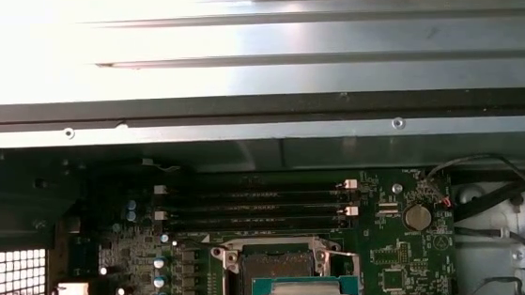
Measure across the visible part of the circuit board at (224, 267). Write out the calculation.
True size ≈ 28.6 cm
Opposite edges: (99, 264), (455, 274)
Size in the image = sqrt((455 - 99)^2 + (274 - 264)^2) = 356 px
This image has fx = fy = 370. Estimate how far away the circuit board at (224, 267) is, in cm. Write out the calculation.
Depth = focal length * true size / size in the image = 370 * 28.6 / 356 = 29.7 cm
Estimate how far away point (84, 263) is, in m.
0.295
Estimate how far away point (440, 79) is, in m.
0.317
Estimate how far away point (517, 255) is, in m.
0.304
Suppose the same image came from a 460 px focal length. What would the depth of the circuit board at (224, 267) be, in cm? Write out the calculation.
Depth = focal length * true size / size in the image = 460 * 28.6 / 356 = 37.0 cm
